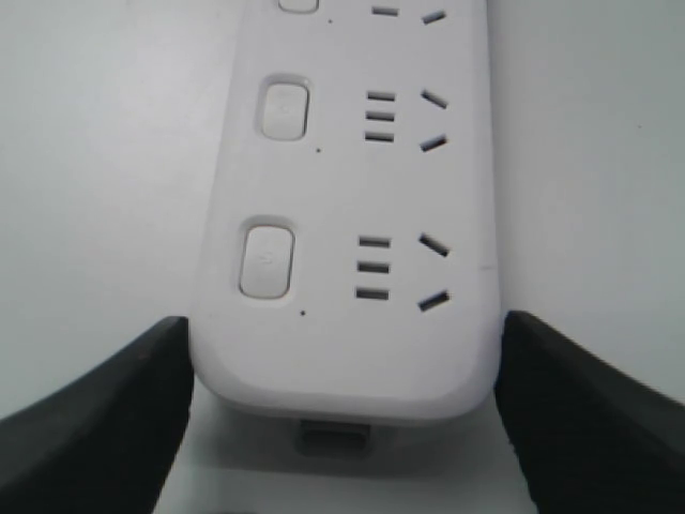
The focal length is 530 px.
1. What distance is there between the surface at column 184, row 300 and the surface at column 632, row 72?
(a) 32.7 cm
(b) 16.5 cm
b
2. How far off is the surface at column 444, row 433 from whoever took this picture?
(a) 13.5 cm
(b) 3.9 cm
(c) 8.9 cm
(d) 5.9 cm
a
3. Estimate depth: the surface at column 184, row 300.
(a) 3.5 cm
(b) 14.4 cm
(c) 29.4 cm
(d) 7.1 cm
b
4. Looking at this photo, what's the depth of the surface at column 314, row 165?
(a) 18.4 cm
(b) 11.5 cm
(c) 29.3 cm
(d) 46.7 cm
b
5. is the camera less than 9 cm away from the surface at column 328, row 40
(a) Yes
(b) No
b
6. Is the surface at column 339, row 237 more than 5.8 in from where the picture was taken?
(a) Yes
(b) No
b
